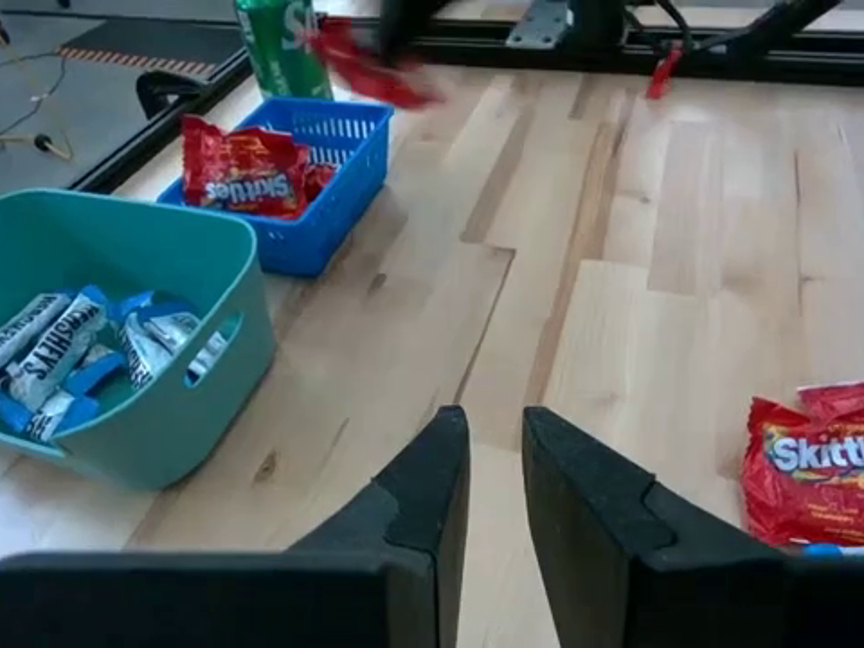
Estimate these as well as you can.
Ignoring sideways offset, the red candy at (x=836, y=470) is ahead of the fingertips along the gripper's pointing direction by 12.0 cm.
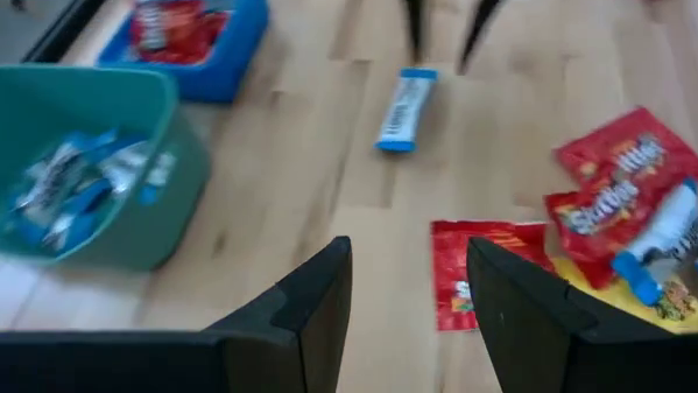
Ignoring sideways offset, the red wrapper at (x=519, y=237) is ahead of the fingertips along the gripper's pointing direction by 11.8 cm.
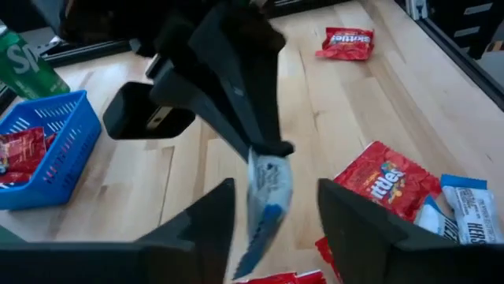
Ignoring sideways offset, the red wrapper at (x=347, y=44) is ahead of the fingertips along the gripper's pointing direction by 29.5 cm.
